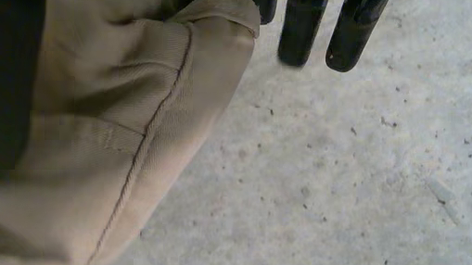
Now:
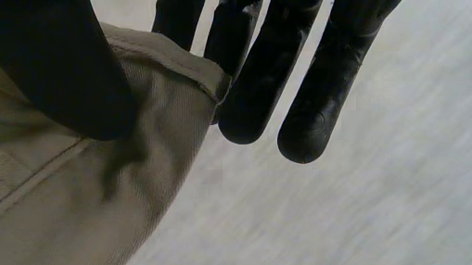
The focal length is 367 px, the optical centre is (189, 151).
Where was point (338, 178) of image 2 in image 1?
[459, 247]
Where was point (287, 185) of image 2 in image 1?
[390, 235]
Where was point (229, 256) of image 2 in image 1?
out of view
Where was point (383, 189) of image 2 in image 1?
out of view
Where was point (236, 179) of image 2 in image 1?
[328, 207]
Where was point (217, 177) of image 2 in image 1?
[303, 197]
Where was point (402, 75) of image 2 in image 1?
out of view
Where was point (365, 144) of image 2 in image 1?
out of view
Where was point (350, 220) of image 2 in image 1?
out of view
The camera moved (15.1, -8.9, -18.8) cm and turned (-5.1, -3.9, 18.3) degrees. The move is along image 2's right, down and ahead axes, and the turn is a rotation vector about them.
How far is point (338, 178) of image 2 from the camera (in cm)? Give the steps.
Same point in image 1: (459, 247)
Lens distortion: small
Without the rotation = (459, 247) rotated by (5.1, 3.9, -18.3) degrees = (509, 121)
Parallax in x = 509 − 338 = 171 px
Pixels from centre = 509 − 189 = 320 px
Depth = (focal length × move right − pixels from centre × move ahead) ÷ parallax = (367 × 15.1 − 320 × (-18.8)) ÷ 171 = (5541.7 − (-6016)) ÷ 171 = 11557.7 ÷ 171 = 67.6 cm
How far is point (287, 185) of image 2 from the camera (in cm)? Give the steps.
Same point in image 1: (390, 235)
Lens distortion: small
Without the rotation = (390, 235) rotated by (5.1, 3.9, -18.3) degrees = (433, 131)
Parallax in x = 433 − 287 = 146 px
Pixels from centre = 433 − 189 = 244 px
Depth = (focal length × move right − pixels from centre × move ahead) ÷ parallax = (367 × 15.1 − 244 × (-18.8)) ÷ 146 = (5541.7 − (-4587.2)) ÷ 146 = 10128.9 ÷ 146 = 69.4 cm
